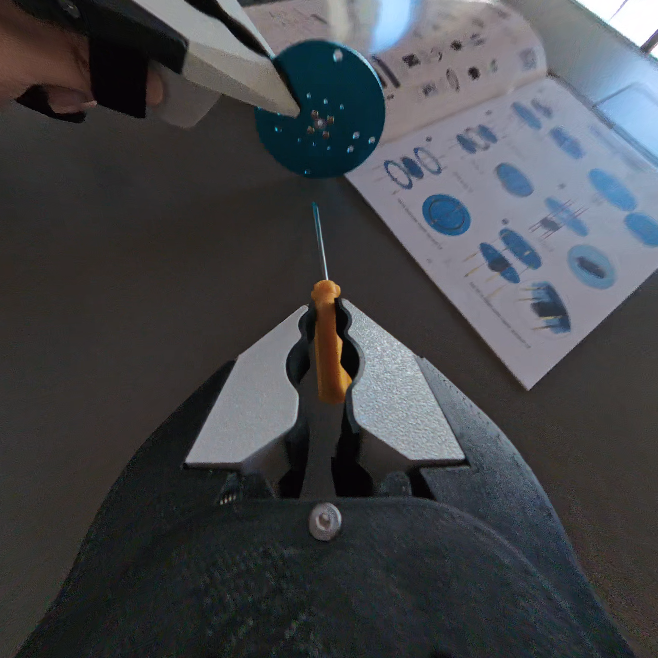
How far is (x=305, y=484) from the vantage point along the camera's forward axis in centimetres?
14.3

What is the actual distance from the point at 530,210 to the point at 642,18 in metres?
3.508

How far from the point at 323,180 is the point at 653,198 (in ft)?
0.999

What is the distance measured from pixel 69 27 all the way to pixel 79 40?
2.7 cm

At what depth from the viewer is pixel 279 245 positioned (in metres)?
0.187

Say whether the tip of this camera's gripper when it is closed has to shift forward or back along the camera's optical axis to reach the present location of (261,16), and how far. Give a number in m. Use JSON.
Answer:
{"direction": "forward", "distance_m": 0.109}

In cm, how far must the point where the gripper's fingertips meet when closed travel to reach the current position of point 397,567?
12.1

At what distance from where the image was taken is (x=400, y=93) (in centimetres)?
23.7

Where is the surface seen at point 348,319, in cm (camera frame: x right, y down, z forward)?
(0.8, -0.4, 11.8)

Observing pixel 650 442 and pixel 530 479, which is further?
pixel 650 442

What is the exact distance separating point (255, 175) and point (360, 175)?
0.080 metres

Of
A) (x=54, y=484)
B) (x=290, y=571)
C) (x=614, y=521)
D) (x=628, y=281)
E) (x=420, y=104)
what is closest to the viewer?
(x=290, y=571)

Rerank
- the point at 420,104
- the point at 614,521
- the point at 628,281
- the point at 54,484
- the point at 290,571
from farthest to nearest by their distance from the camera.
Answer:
the point at 420,104 > the point at 628,281 > the point at 614,521 > the point at 54,484 > the point at 290,571

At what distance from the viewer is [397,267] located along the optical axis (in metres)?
0.194

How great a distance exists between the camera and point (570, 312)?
200mm

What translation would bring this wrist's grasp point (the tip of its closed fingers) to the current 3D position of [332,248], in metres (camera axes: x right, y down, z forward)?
(0.004, -0.043, 0.039)

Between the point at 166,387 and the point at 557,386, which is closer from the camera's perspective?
the point at 166,387

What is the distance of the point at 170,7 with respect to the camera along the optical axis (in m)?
0.112

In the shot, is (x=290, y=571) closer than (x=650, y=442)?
Yes

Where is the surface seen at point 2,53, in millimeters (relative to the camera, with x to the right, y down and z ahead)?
(-136, -115, 115)

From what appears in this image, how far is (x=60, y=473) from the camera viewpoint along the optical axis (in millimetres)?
131

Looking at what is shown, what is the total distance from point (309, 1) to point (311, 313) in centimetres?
36.4

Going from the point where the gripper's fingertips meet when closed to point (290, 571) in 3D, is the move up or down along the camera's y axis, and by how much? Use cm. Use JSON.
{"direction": "down", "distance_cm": 5.2}

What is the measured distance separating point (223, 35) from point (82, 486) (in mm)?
220

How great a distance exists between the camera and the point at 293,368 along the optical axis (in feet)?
0.323

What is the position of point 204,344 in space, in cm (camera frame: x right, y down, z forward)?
(-7.2, 0.9, 15.9)

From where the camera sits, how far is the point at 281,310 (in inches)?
6.78
